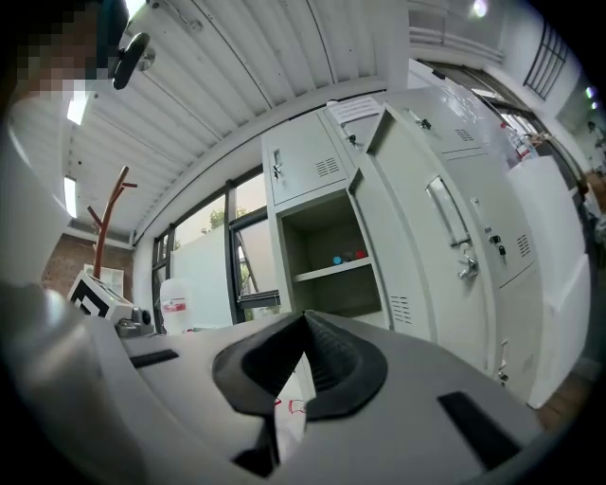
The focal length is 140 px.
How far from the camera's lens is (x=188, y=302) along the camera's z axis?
0.941 m

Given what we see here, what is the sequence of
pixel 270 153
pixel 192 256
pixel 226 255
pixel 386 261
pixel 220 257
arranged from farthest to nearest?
pixel 192 256
pixel 220 257
pixel 226 255
pixel 270 153
pixel 386 261

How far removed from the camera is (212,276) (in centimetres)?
153.3

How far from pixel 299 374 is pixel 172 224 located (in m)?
3.231

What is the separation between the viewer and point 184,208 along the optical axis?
6.452 ft

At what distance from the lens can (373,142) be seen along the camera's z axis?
239 mm

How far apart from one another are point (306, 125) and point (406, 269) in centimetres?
66.0

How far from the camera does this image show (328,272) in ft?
1.355

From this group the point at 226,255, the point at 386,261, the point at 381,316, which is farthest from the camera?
the point at 226,255

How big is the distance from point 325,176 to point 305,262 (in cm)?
38.0

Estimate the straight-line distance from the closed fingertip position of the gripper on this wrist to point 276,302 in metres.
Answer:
1.161

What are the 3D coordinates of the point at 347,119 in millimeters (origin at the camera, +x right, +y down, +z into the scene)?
(164, -493, 458)

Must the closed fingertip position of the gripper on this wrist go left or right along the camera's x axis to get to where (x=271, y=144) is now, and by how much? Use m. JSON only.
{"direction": "left", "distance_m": 0.151}

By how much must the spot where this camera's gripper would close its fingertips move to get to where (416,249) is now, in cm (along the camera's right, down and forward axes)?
(19.1, -4.2, 9.8)

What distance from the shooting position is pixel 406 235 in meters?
0.216

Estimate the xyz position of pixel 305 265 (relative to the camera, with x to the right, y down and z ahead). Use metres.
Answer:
(-0.003, 0.104, 0.637)

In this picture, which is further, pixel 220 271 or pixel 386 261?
pixel 220 271

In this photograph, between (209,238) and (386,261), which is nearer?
(386,261)

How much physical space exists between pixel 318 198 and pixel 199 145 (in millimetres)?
1990

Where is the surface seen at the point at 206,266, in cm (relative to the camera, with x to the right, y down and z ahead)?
(-126.8, 30.6, 160.4)

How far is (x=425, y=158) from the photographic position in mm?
148

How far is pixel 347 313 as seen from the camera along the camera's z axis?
0.617 meters

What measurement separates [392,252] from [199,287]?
7.029 ft

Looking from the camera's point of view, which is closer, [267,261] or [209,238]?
[267,261]

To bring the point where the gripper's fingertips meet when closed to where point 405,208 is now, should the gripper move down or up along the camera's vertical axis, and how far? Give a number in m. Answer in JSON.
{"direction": "up", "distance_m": 0.112}

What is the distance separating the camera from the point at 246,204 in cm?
162.7

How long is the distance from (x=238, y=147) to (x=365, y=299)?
1900 mm
